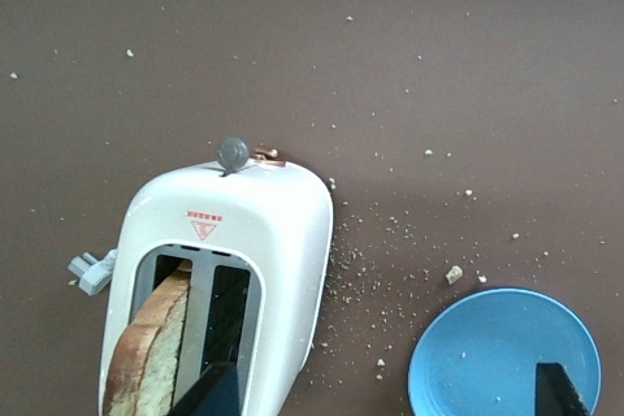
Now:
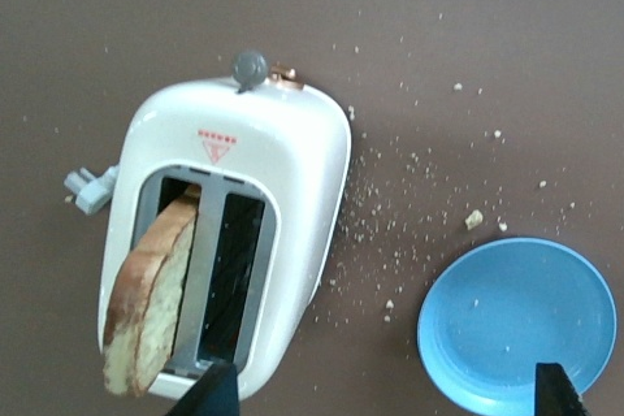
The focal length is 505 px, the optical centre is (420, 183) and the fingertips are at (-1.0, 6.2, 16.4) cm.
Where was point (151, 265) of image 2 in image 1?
[146, 337]
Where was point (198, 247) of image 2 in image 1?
[190, 318]
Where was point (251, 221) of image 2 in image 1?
[241, 291]
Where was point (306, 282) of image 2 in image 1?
[294, 346]
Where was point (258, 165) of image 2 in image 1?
[242, 239]
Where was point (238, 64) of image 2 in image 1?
[222, 150]
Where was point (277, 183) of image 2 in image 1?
[260, 254]
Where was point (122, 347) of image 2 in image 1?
out of view
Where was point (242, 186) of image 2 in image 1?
[229, 259]
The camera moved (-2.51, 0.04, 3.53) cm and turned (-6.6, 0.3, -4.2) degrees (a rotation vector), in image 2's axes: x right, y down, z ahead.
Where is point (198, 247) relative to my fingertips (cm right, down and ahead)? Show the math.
Same point in image 1: (190, 318)
Lens distortion: small, but the point shifts too little to triangulate reliably
Depth: about 32.9 cm
Right of the camera = (x - centre x) * depth / focal length = (198 - 420) * 32.9 / 505 = -14.5 cm
Down from the camera = (y - centre y) * depth / focal length = (247 - 183) * 32.9 / 505 = 4.2 cm
From the fingertips = (right, down, depth) - fingertips = (-14.5, 4.2, 32.9) - (-1.0, 6.2, 16.4) = (-13.5, -2.0, 16.5) cm
Would closing now pinch that exact spot? no
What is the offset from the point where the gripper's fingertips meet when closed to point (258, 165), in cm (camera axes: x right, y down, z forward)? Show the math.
Same point in image 1: (242, 239)
Lens distortion: small
Without the rotation = (242, 239) rotated by (6.6, -0.3, 4.2) degrees = (238, 167)
Shift in x = 238 - 258 = -20 px
Pixels from centre = 238 - 420 = -182 px
Depth = (focal length * move right - pixels from centre * move ahead) / shift = (505 * (-2.51) - (-182) * 3.53) / (-20) = (-1267.55 - (-642.46)) / (-20) = -625.09 / (-20) = 31.3 cm
Right of the camera = (x - centre x) * depth / focal length = (258 - 420) * 31.3 / 505 = -10.0 cm
Down from the camera = (y - centre y) * depth / focal length = (165 - 183) * 31.3 / 505 = -1.1 cm
From the fingertips = (right, down, depth) - fingertips = (-10.0, -1.1, 31.3) - (-1.0, 6.2, 16.4) = (-9.0, -7.3, 14.9) cm
Would closing now pinch that exact spot? no
